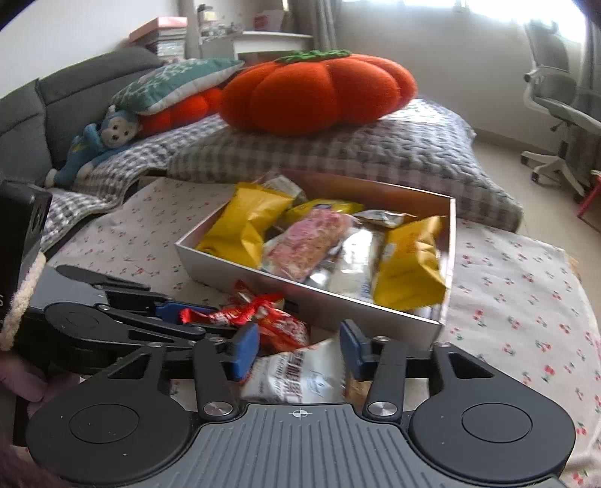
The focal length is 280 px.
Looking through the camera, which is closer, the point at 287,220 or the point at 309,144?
the point at 287,220

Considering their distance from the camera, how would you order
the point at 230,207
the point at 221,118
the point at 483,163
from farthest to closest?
1. the point at 483,163
2. the point at 221,118
3. the point at 230,207

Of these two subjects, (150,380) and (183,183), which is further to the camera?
(183,183)

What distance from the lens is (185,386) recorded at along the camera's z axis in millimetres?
191

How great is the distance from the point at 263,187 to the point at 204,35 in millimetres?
1551

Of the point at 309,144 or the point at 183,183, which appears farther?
the point at 183,183

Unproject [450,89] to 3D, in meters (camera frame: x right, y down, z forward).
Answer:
(1.085, -1.238, 1.551)

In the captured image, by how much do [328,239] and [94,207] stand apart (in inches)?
17.80

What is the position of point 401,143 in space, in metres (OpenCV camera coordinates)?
(0.149, -0.172, 0.375)

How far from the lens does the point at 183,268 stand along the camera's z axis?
310mm

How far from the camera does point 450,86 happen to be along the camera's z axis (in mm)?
1540

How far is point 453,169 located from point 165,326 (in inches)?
15.20

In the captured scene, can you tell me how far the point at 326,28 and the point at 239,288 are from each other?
2092mm

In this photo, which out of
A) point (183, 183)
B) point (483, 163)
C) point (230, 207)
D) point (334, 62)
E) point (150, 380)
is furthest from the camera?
point (483, 163)

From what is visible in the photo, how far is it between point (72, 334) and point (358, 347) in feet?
0.407

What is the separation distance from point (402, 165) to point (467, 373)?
34.4 centimetres

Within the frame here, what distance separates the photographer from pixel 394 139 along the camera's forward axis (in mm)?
387

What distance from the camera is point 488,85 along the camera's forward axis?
4.536 ft

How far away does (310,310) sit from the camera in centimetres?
21.7

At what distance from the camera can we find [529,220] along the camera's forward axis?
885mm

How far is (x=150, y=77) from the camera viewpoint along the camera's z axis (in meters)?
0.579

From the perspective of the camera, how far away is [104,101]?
714 millimetres

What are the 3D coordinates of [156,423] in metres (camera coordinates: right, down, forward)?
(-0.031, 0.036, 0.047)
